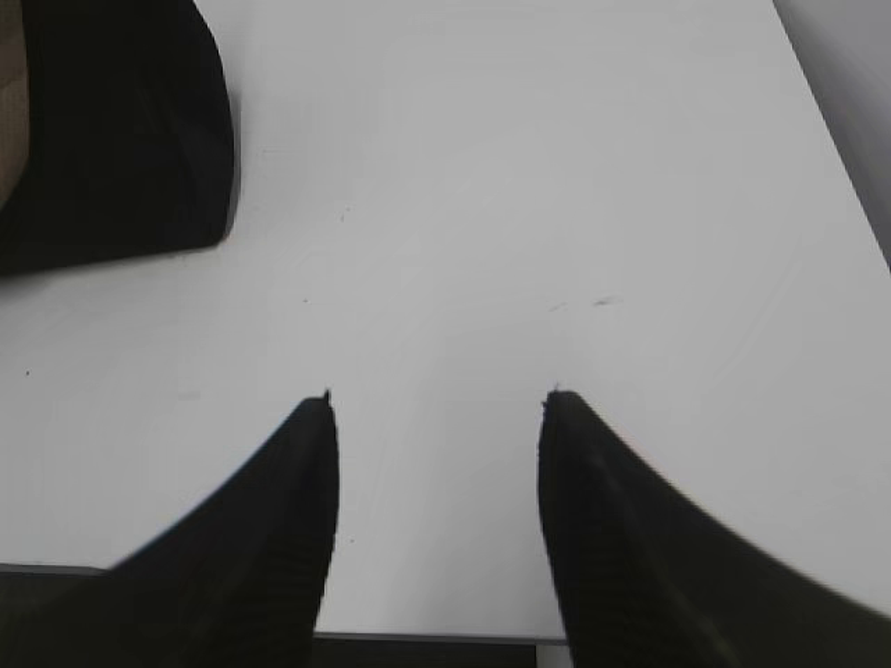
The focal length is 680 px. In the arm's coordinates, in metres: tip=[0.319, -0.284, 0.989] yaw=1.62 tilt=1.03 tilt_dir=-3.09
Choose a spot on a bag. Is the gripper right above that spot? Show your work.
Bag: at (119, 132)
Going straight down, the gripper lands at: (441, 645)
Gap right in the picture ≈ -0.161 m
Gap up in the picture ≈ 0.230 m
Picture right, in the arm's axes = (cos(yaw), sin(yaw)) = (cos(1.62), sin(1.62)) = (-0.049, 0.999)
Picture up, in the arm's axes = (-sin(yaw), cos(yaw)) = (-0.999, -0.049)
Move = gap right × picture right + gap up × picture up = -0.161 × (-0.049, 0.999) + 0.230 × (-0.999, -0.049) = (-0.222, -0.172) m
Target = tip + move = (0.319, -0.284) + (-0.222, -0.172) = (0.097, -0.456) m
Length of the move = √((-0.222)² + (-0.172)²) = 0.281 m
Lined up (within 0.02 m)? 0.281 ≥ 0.02, so no
